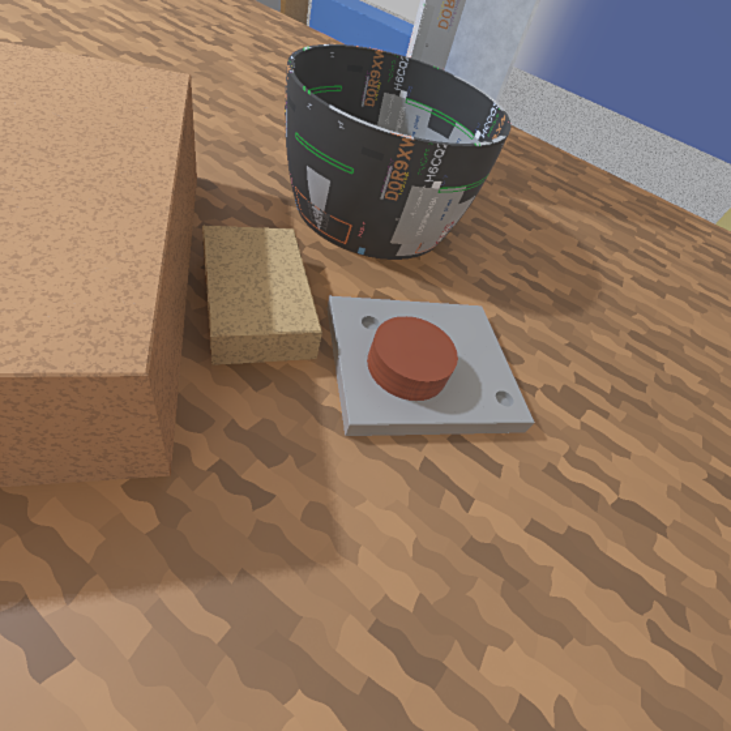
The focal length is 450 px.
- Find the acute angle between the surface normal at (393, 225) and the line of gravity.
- Around 78 degrees
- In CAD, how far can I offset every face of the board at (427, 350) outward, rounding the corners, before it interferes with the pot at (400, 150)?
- Around 4.9 cm
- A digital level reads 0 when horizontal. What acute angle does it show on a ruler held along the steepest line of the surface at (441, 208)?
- Around 82 degrees
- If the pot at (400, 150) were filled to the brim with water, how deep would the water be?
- Around 8.7 cm
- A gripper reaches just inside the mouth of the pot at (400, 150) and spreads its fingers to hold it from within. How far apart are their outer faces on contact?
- Around 14.3 cm
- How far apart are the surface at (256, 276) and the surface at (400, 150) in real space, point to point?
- Around 10.5 cm
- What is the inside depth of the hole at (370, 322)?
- Around 0.5 cm
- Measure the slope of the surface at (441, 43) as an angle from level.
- Around 90 degrees
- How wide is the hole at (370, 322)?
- Around 1.1 cm
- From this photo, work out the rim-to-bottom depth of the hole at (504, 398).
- Around 0.4 cm
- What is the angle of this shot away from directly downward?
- Around 42 degrees
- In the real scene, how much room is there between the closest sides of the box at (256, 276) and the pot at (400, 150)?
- Around 2.8 cm
